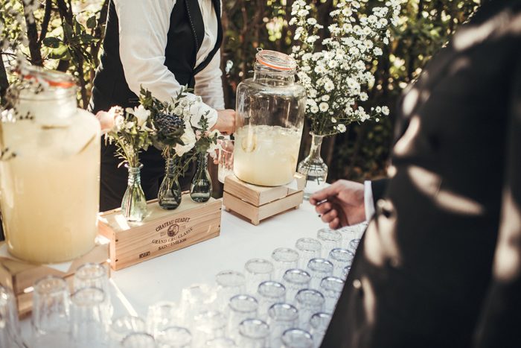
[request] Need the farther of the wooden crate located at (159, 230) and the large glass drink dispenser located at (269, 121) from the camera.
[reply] The large glass drink dispenser is more distant.
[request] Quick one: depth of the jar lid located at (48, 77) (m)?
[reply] 1.589 m or so.
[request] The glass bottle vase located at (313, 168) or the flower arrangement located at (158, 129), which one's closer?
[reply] Should be the flower arrangement.
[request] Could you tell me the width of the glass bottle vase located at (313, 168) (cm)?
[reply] 9.4 cm wide.
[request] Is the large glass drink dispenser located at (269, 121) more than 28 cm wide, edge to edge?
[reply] No.
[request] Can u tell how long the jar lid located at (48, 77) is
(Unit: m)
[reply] About 0.118 m.
